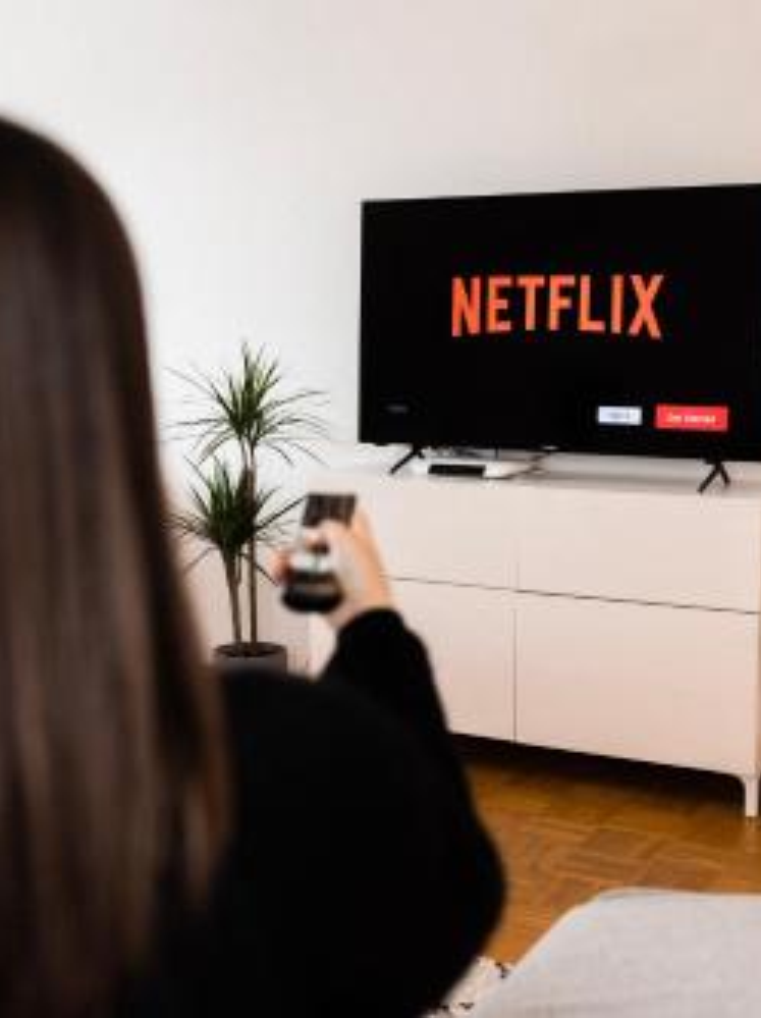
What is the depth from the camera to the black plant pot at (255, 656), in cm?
452.9
